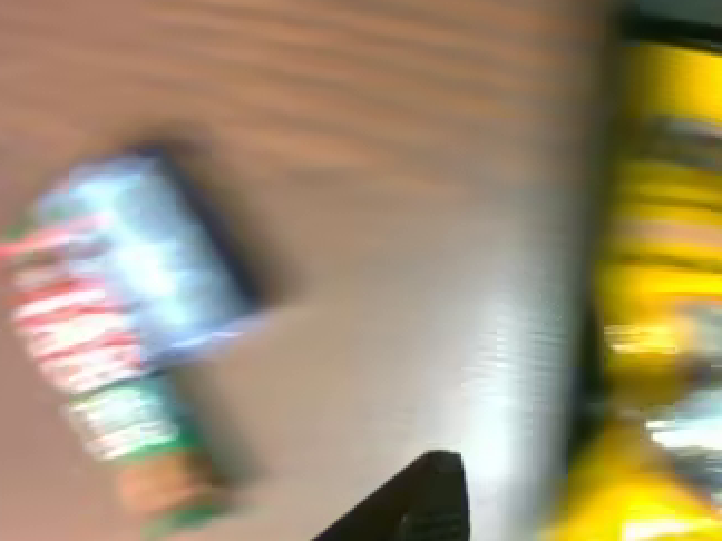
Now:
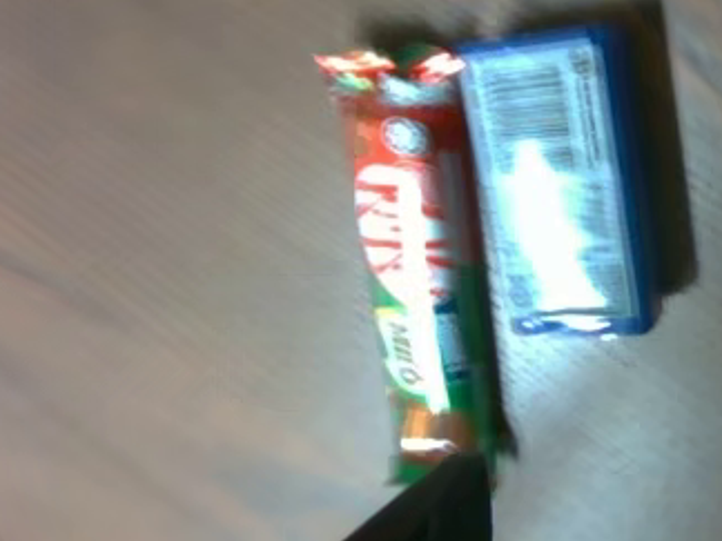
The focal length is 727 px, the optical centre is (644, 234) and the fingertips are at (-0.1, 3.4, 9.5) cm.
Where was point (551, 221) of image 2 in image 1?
[154, 274]
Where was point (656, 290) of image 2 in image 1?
[255, 298]
